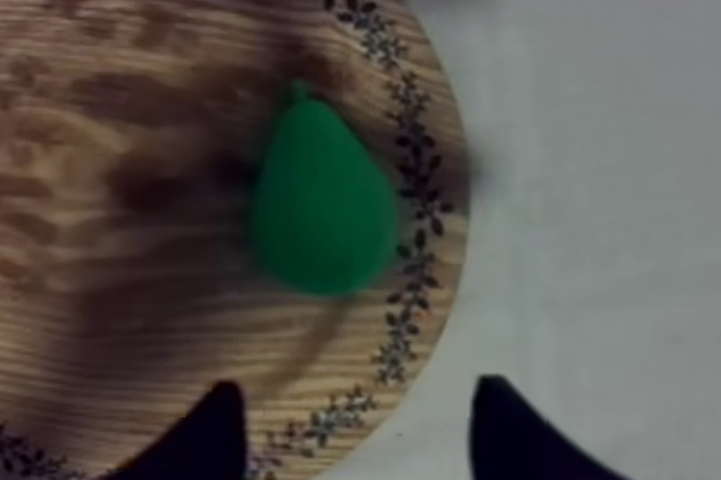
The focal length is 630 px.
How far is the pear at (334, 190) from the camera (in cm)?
25.4
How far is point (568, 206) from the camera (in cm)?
31.9
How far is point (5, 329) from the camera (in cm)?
25.7
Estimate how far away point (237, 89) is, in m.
0.267
